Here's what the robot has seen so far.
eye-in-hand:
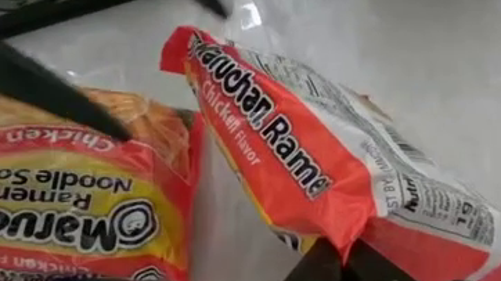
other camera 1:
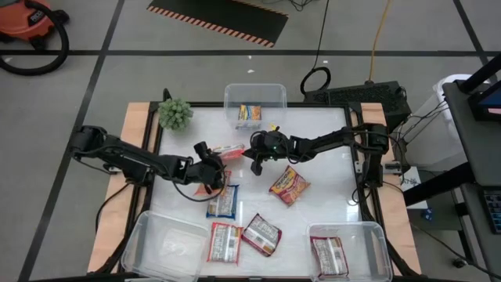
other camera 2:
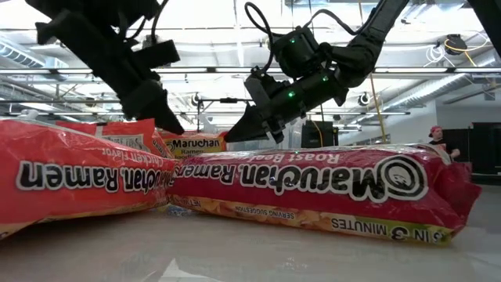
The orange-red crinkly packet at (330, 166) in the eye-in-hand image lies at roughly 113 mm from the camera.
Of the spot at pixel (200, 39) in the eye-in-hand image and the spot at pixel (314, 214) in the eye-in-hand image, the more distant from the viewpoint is the spot at pixel (200, 39) in the eye-in-hand image.
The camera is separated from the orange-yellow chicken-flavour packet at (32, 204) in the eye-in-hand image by 187 mm.
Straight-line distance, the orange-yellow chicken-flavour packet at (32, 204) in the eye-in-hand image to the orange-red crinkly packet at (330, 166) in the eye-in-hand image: 133 mm.
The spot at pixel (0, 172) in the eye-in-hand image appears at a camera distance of 194 mm.
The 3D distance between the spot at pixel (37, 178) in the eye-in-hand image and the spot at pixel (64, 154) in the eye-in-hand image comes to 16 mm.
